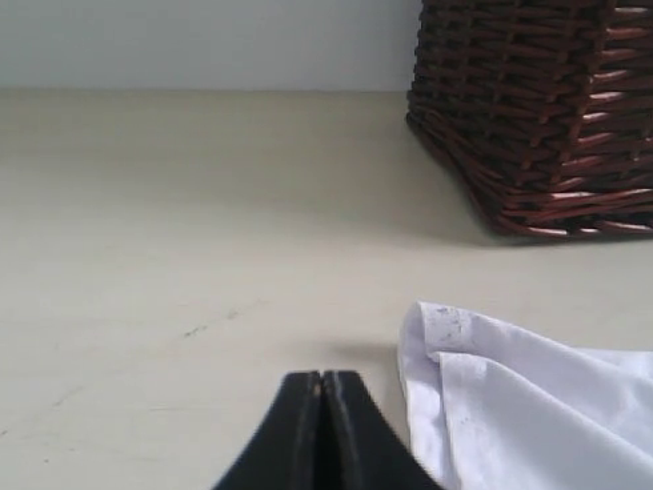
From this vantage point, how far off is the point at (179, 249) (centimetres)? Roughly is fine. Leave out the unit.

43

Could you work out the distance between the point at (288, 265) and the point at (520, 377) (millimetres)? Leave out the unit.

157

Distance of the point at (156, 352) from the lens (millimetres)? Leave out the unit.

353

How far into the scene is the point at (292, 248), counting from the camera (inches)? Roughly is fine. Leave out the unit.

17

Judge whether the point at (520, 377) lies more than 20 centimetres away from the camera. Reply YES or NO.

YES.

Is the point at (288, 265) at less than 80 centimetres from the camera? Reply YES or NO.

YES.

